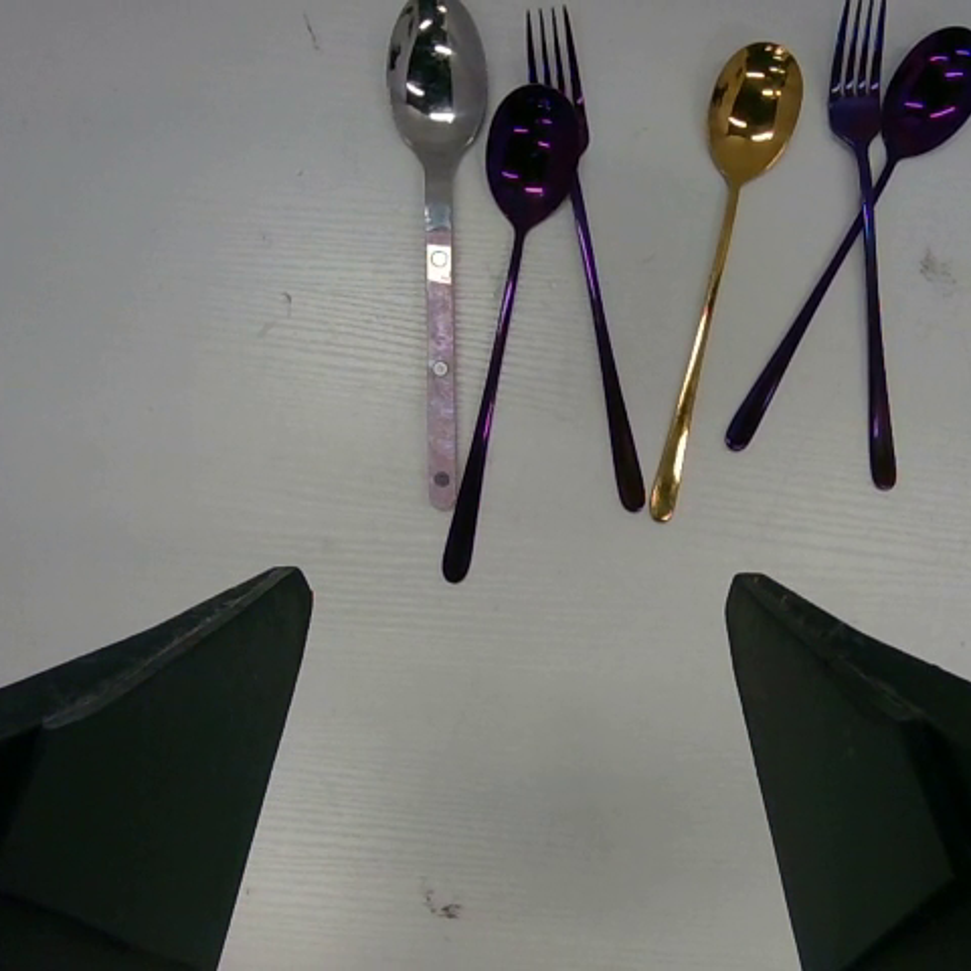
[request] Compared with the purple spoon @ (x=943, y=75), is the gold spoon @ (x=753, y=110) further right or left in the photo?
[reply] Left.
[request] Hey, how would you shift the crossed purple fork @ (x=620, y=425) so it ends up where the gold spoon @ (x=753, y=110) is? Use the camera's left/right, up/down and forward/back.
[reply] Right by 0.055 m, then up by 0.132 m, then back by 0.012 m.
[request] The crossed purple fork @ (x=620, y=425) remains still. In the picture, must the purple spoon @ (x=943, y=75) travel down or up to get to it?
[reply] Down.
